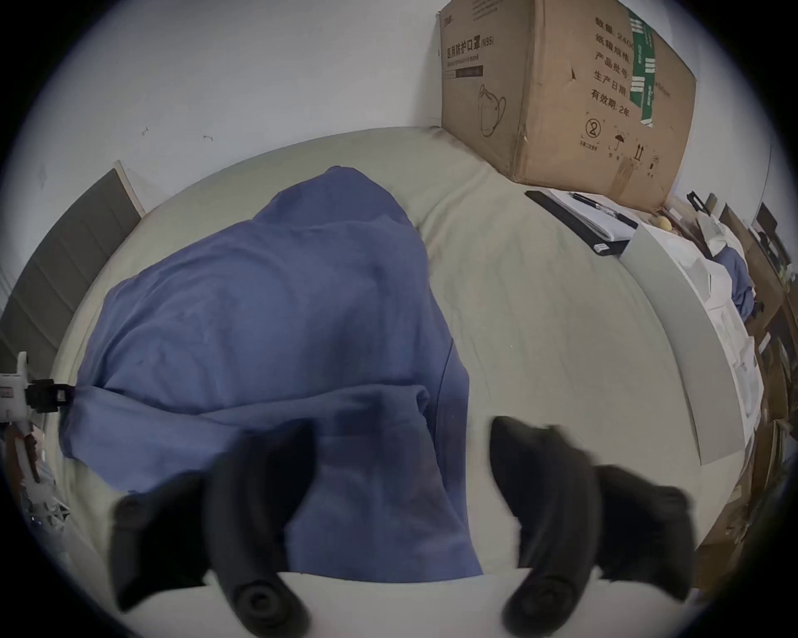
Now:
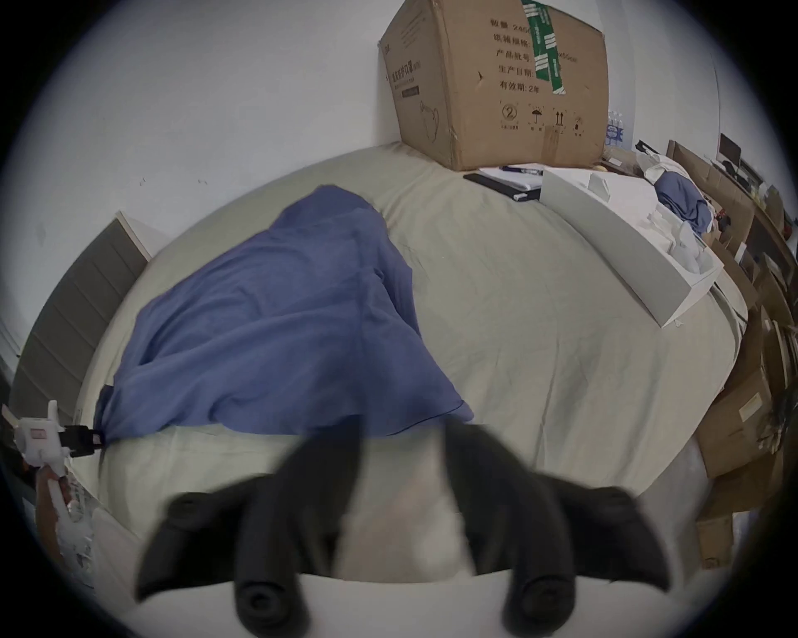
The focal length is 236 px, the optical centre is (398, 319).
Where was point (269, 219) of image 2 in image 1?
[264, 200]
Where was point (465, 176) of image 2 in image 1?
[528, 193]
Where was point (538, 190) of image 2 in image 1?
[621, 243]
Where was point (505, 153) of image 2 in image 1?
[575, 174]
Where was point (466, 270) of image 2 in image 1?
[544, 381]
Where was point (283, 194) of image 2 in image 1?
[292, 166]
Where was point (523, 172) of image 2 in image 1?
[598, 209]
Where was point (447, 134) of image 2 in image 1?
[513, 133]
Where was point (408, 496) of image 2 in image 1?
out of view
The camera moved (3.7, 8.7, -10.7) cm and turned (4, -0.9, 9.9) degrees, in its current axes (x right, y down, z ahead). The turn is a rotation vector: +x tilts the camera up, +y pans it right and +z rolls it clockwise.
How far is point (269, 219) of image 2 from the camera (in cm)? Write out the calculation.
Same point in image 1: (264, 200)
Lens distortion: too large to triangulate
Depth ~ 46.0 cm
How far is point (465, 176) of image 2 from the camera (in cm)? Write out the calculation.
Same point in image 1: (528, 193)
Lens distortion: too large to triangulate
Depth ~ 42.2 cm
